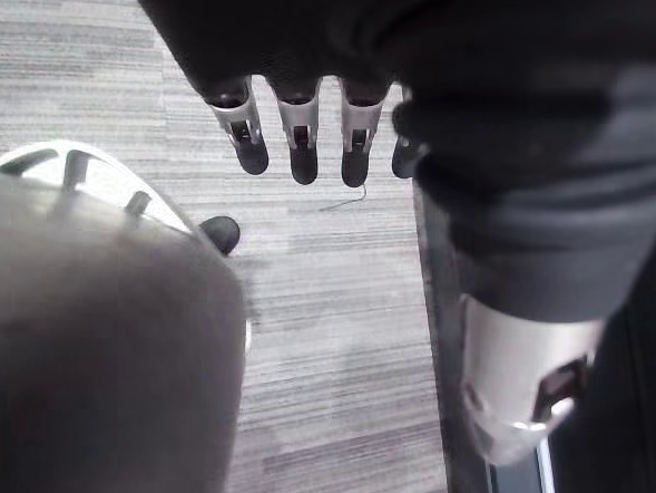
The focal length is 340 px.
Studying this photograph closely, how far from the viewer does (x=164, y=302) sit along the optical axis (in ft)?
0.47

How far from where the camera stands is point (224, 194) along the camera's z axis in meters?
0.62

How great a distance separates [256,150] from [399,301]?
0.53 m

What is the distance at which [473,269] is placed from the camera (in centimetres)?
7.3

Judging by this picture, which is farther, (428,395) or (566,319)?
(428,395)

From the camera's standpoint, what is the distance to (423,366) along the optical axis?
62.5 centimetres

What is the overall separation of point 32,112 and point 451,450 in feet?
3.00

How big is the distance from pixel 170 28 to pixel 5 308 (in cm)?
8.8

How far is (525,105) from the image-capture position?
0.167 ft

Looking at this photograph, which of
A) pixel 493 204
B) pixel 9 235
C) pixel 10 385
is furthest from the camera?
pixel 9 235

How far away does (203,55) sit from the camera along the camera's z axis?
3.46 inches

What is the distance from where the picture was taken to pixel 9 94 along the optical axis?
57.3 centimetres

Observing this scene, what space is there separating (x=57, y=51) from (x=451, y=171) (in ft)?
2.57

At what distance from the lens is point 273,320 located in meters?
0.59

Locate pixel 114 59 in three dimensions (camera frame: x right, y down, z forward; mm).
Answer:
(-371, -324, 615)

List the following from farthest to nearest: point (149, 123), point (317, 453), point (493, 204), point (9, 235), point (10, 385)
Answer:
point (149, 123), point (317, 453), point (9, 235), point (10, 385), point (493, 204)

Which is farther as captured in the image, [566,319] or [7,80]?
[7,80]

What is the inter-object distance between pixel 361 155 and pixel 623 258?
0.13 metres

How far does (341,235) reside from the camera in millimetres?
644

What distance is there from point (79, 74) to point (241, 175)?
31.0 cm

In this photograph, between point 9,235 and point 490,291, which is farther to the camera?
point 9,235

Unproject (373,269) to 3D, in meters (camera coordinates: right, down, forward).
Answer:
(0.088, 0.044, 0.643)

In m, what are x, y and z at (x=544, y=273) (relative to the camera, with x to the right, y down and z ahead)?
(0.041, 0.005, 0.063)
